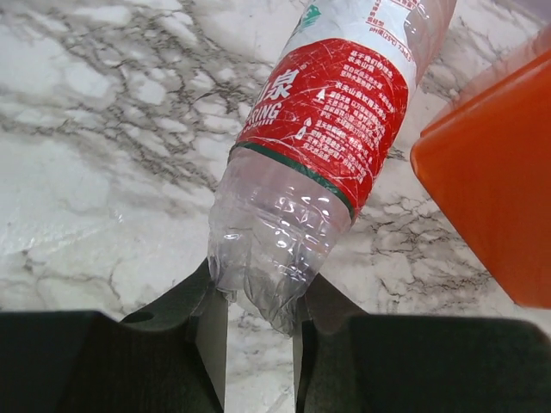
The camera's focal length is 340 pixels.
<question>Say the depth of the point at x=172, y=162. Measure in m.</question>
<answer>approximately 0.261 m</answer>
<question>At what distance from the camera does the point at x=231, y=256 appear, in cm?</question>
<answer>approximately 10.0 cm</answer>
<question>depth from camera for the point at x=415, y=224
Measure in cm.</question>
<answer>approximately 34.1 cm</answer>
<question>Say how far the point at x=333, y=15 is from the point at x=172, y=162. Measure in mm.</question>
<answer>approximately 181 mm</answer>
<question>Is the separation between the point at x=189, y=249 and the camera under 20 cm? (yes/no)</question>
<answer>no</answer>
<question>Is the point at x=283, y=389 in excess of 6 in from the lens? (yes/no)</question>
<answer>yes</answer>
